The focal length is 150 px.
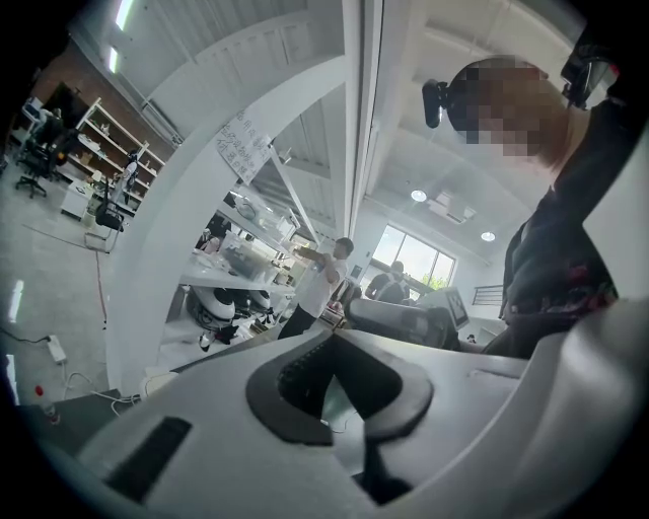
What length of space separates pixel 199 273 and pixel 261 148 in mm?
762

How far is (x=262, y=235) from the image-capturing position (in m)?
1.106

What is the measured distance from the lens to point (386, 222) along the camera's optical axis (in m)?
5.737

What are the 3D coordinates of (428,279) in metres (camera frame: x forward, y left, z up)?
(5.374, -3.937, -0.812)

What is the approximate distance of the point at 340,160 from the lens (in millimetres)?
1783

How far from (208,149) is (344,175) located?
1.940 m

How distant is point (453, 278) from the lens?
5037 mm

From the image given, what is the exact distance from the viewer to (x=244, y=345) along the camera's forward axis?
144.2cm

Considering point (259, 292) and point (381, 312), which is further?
point (259, 292)

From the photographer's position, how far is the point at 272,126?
56.7cm

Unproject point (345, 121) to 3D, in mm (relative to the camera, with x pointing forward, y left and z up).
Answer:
(1196, -167, 1349)

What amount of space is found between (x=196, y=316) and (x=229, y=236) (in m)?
0.854

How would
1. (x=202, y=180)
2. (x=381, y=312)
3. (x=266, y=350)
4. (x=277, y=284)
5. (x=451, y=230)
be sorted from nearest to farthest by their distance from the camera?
(x=266, y=350) < (x=381, y=312) < (x=202, y=180) < (x=277, y=284) < (x=451, y=230)

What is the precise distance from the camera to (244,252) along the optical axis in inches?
53.72

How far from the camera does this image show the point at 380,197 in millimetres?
5295

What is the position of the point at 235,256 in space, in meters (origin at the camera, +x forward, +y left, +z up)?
(1.321, 0.875, 0.016)

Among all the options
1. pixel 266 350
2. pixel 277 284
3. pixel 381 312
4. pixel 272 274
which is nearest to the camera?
pixel 266 350

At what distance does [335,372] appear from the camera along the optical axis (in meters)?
0.098

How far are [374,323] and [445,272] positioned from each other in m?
6.999

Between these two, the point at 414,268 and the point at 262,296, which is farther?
the point at 414,268

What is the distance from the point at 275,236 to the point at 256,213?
16.61 inches

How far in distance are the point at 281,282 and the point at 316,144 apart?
6.907 ft

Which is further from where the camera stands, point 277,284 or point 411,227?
point 411,227
